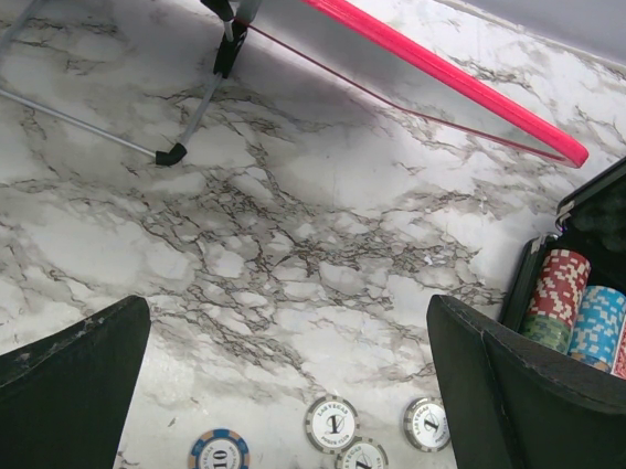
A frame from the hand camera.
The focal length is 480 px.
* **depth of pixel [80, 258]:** 332 millimetres
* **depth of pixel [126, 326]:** 129 millimetres
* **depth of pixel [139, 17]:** 411 millimetres
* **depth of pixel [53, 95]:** 366 millimetres
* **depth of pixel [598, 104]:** 556 millimetres
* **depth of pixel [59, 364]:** 94 millimetres
